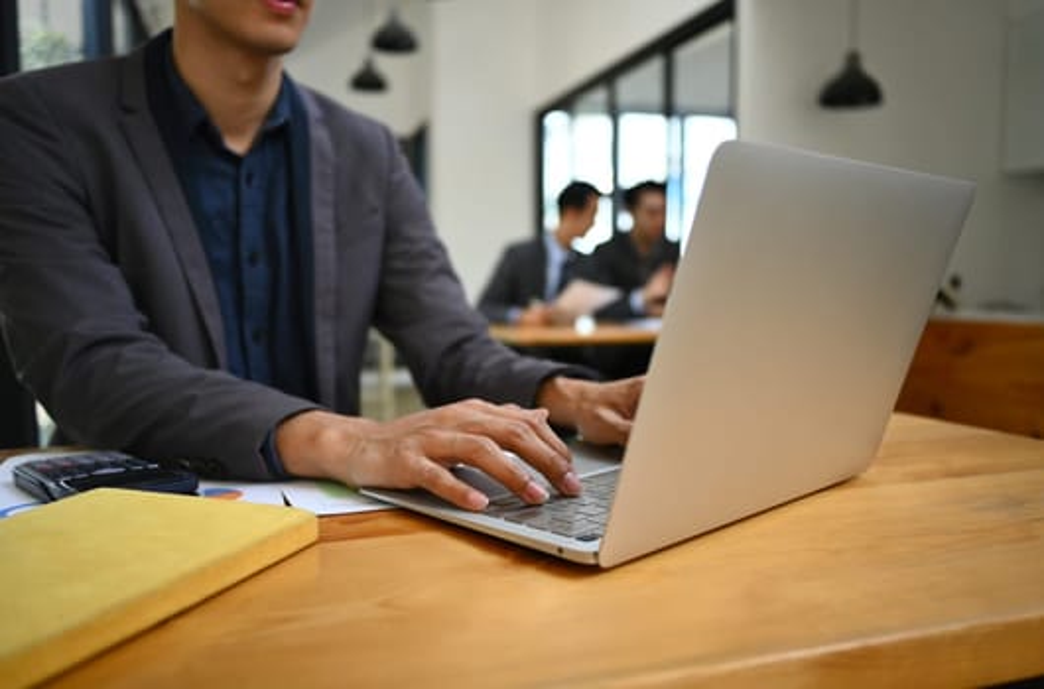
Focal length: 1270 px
### What's your best estimate of how long the laptop near 755,355 is?
roughly 296 mm

### What depth would a depth sensor at the camera report for the jacket lapel near 168,197?
roughly 1098 mm

### Okay, the laptop near 755,355 versus the navy blue shirt near 249,225: which one's closer to the camera?
the laptop

